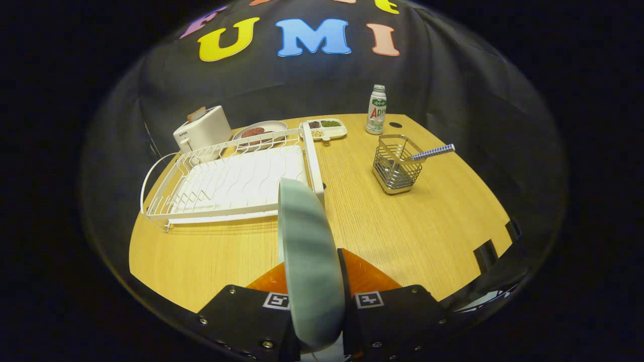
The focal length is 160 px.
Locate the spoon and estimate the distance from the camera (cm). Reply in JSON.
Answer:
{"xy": [434, 152], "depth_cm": 23.0}

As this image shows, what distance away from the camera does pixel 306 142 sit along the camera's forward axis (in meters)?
0.25

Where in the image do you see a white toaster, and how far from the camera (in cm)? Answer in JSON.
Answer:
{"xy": [204, 129], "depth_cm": 36.6}

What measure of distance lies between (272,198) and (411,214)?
274 mm

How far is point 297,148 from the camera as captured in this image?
446mm

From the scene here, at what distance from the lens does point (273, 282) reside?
8.0 cm

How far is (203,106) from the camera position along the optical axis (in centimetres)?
53.9

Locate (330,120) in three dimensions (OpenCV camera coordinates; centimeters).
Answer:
(1.4, -29.9, 59.8)

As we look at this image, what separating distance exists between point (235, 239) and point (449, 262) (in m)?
0.38

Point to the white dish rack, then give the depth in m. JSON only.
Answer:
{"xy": [231, 183], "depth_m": 0.354}

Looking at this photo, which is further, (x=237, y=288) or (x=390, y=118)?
(x=390, y=118)

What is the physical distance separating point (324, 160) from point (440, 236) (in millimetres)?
343

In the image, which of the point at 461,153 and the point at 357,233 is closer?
the point at 357,233

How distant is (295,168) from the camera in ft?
1.27

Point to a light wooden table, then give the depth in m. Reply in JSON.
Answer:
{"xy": [402, 226], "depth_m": 0.264}

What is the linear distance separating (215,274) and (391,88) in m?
1.11

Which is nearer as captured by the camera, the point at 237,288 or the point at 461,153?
the point at 237,288

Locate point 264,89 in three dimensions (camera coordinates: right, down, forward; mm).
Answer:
(-289, -525, 600)

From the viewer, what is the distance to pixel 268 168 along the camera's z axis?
390 mm

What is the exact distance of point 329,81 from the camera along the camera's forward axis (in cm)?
64.9

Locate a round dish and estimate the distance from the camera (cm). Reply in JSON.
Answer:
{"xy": [259, 131], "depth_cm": 55.4}

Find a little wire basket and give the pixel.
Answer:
[397,168]

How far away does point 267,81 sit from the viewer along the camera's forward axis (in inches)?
22.57
